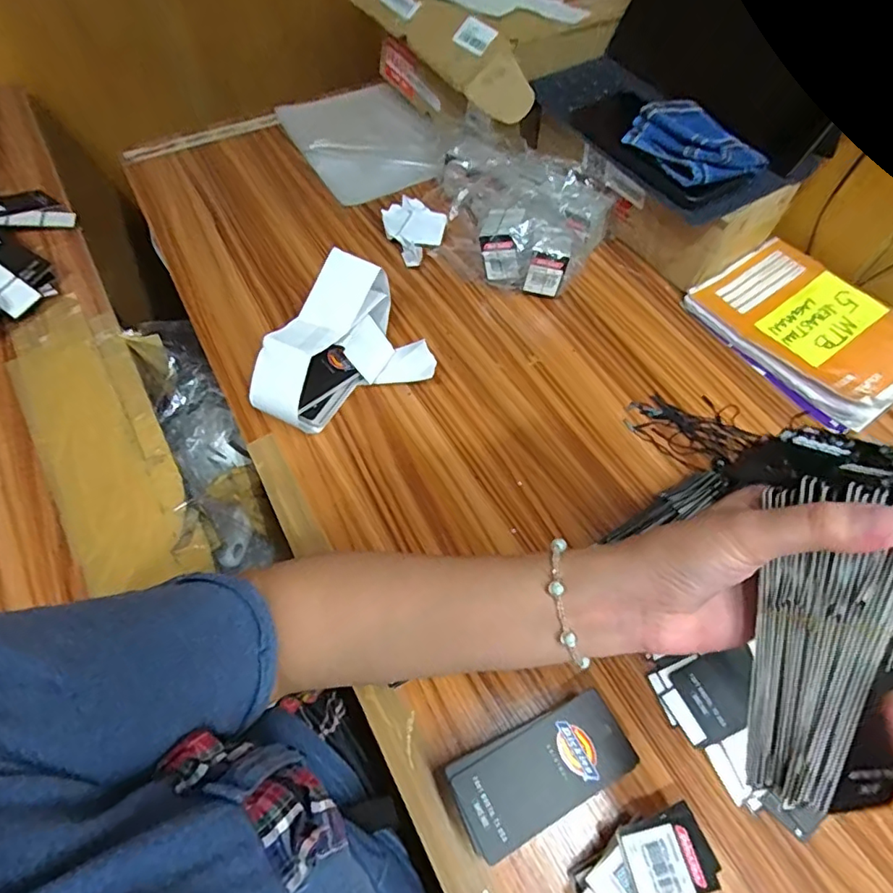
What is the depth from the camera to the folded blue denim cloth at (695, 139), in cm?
50.5
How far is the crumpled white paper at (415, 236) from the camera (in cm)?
60.5
